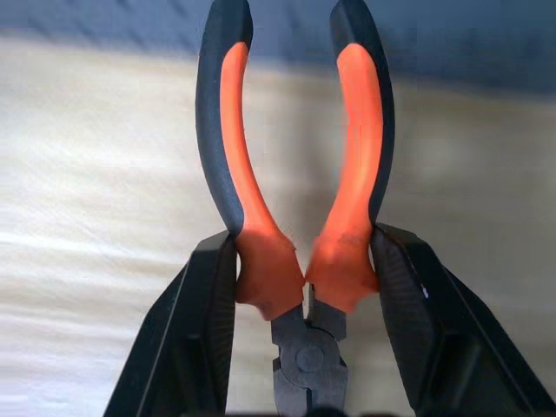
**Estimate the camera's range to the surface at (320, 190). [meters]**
about 0.154 meters

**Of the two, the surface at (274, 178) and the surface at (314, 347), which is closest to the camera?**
the surface at (314, 347)

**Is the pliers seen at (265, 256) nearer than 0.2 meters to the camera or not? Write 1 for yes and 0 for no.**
1

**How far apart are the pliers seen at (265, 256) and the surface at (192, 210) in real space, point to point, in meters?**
about 0.074 meters

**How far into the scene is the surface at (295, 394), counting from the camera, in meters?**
about 0.095 meters

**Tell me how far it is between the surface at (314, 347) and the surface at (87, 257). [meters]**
about 0.109 meters

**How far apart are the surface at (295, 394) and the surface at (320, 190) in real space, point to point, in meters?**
about 0.085 meters

